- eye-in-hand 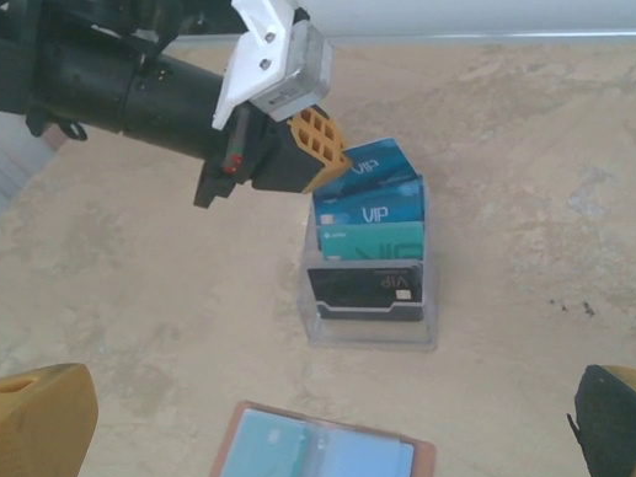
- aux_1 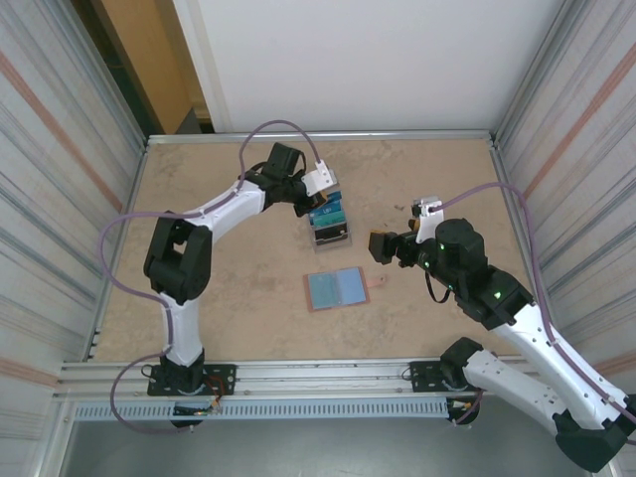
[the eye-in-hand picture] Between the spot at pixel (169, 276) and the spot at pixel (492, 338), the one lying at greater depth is the spot at pixel (169, 276).
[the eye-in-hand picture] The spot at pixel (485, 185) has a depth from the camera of 0.453 meters.
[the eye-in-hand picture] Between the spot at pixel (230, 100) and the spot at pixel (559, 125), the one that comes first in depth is the spot at pixel (230, 100).
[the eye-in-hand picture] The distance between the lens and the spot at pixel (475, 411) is 0.343 meters.
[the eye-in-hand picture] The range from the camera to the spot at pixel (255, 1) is 0.246 meters.
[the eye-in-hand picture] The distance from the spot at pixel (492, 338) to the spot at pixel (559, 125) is 0.236 meters.
